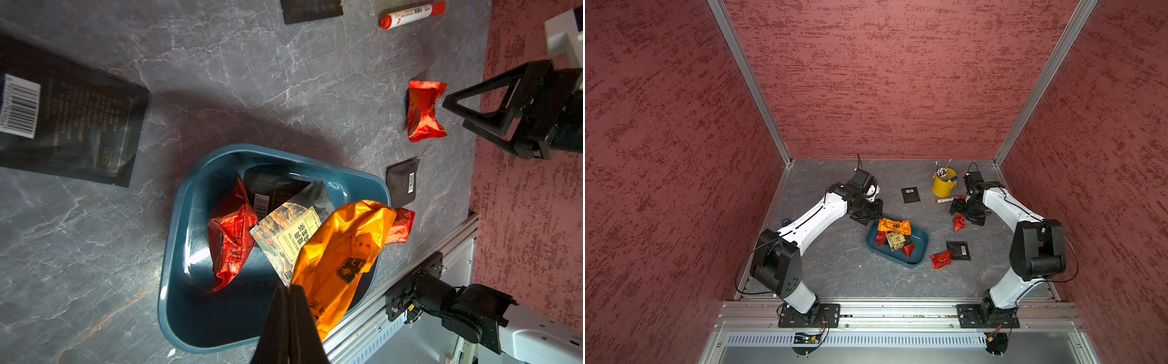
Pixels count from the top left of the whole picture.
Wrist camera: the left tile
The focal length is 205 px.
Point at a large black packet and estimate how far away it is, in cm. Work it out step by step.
Position in the image: (69, 126)
Opposite edges: (56, 175), (75, 60)
Apparent size = sqrt((75 - 56)^2 + (175 - 60)^2) = 117 px
Real size ≈ 8.0 cm
Depth = focal length * real size / apparent size = 205 * 8.0 / 117 = 14.0 cm
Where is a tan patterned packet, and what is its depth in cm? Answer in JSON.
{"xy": [288, 235], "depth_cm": 20.0}
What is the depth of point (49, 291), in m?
0.162
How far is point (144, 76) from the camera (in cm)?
17.0
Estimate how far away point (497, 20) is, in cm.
46.9
